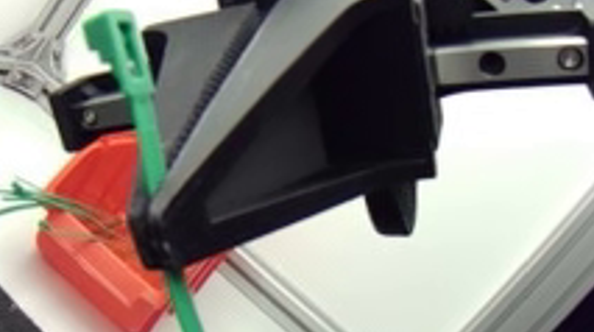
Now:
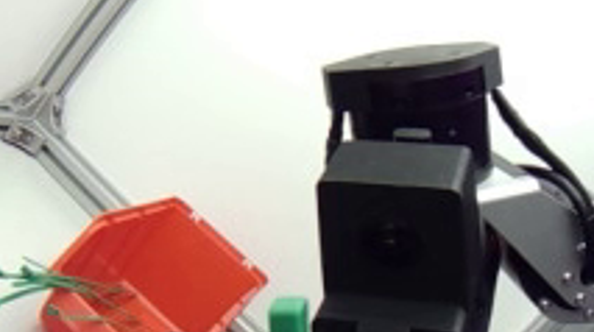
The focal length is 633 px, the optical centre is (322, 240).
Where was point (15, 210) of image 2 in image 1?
[15, 147]
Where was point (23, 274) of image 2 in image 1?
[14, 190]
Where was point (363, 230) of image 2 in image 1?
moved
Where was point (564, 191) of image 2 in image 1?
moved
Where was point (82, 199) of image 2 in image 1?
hidden
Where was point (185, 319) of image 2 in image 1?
hidden
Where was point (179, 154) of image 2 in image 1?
hidden
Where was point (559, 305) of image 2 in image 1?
moved
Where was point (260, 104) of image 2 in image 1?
hidden
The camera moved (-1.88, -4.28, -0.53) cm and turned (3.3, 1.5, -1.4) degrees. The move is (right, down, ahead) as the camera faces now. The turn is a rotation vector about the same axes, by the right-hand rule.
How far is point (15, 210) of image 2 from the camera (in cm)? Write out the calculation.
Match in image 1: (15, 147)
Lens distortion: too large to triangulate
Depth by eye ≈ 66.3 cm
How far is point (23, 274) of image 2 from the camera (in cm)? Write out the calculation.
Match in image 1: (14, 190)
Lens distortion: too large to triangulate
Depth by eye ≈ 42.8 cm
